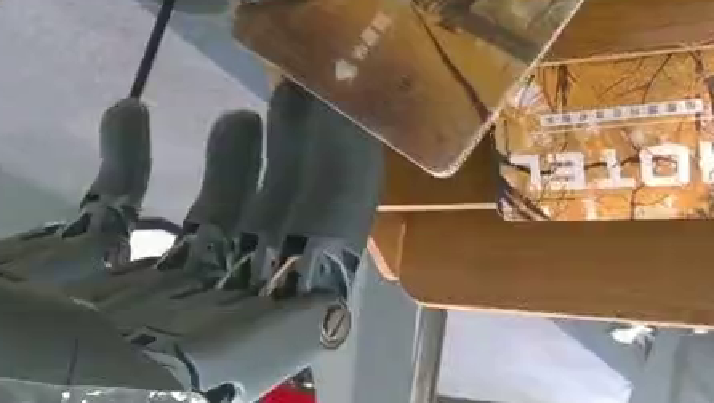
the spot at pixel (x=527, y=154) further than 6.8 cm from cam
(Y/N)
Y

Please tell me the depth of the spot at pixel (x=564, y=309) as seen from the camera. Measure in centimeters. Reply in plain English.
Seen from the camera, the spot at pixel (x=564, y=309) lies at a depth of 18.1 cm.

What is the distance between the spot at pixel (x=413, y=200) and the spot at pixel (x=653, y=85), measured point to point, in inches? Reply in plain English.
Taking depth into account, the spot at pixel (x=413, y=200) and the spot at pixel (x=653, y=85) are 2.5 in apart.

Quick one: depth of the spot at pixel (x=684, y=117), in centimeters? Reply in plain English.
The distance between the lens and the spot at pixel (x=684, y=117) is 14.6 cm.

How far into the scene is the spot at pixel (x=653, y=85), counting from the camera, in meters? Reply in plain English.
The camera is separated from the spot at pixel (x=653, y=85) by 0.148 m.

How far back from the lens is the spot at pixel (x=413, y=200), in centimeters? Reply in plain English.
The spot at pixel (x=413, y=200) lies at roughly 18.3 cm from the camera.

